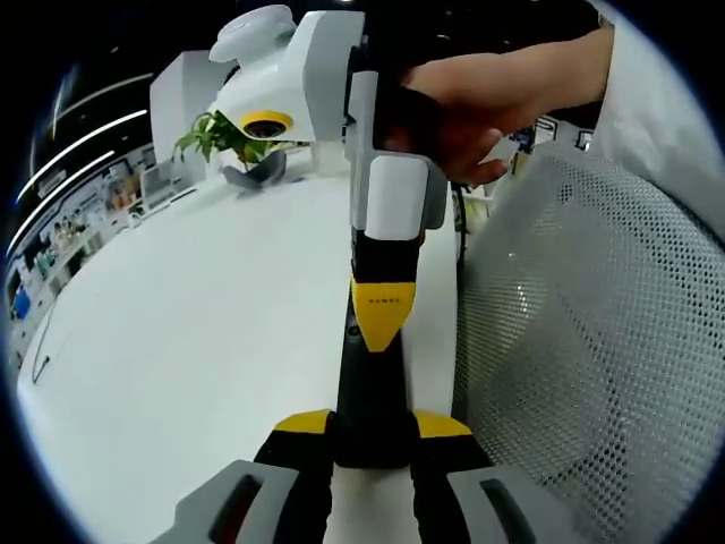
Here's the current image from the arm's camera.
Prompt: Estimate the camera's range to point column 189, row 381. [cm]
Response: 13.1 cm.

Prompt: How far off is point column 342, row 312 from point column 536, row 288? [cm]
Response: 14.4 cm.

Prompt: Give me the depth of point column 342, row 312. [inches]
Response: 7.5 in.

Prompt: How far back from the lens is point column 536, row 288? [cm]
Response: 12.7 cm.

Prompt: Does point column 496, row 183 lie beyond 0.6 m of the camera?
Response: Yes.

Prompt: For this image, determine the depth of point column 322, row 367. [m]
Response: 0.150 m.

